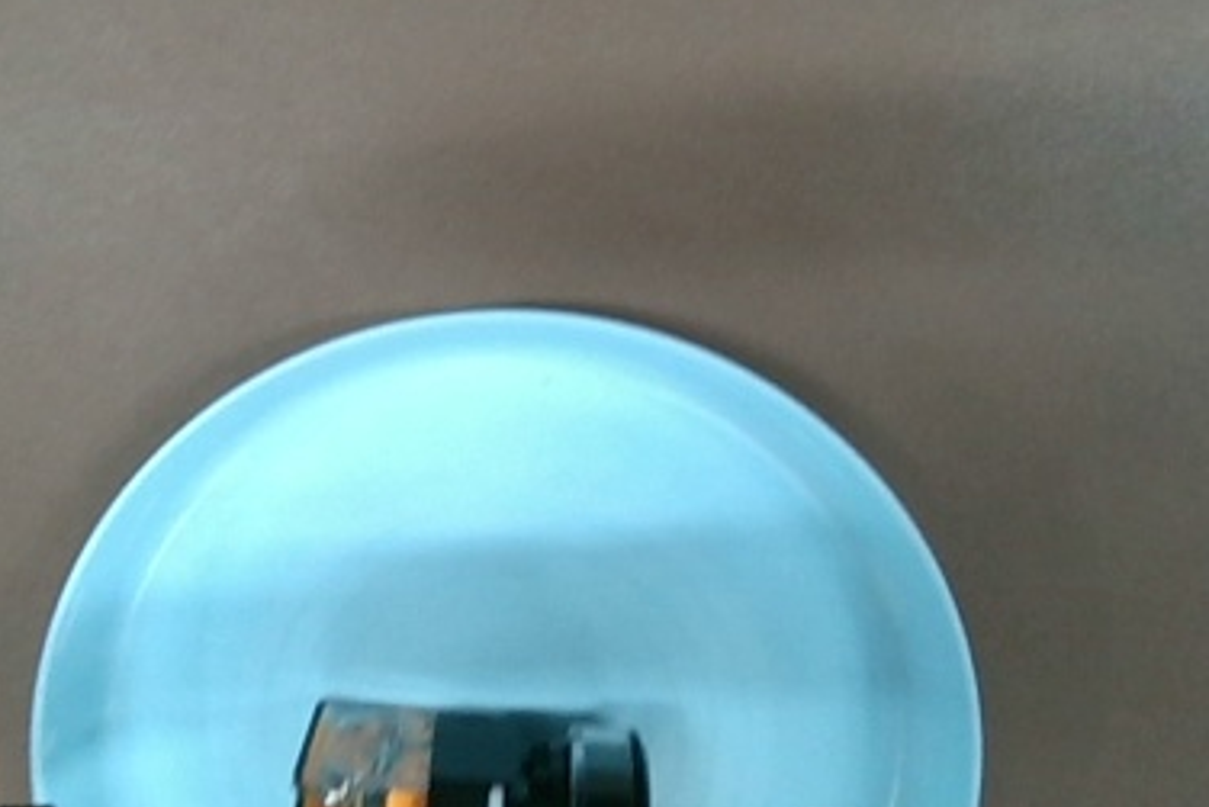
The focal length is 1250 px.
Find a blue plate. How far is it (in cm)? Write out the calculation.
Position in the image: (477, 506)
Opposite edges: (33, 739), (979, 739)
Size in pixels = 979 − 33 = 946 px
Real size ≈ 18.5 cm
Distance = focal length × real size / size in pixels = 1250 × 18.5 / 946 = 24.4 cm
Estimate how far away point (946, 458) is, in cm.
25.1
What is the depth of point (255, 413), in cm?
23.6
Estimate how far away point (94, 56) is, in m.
0.237
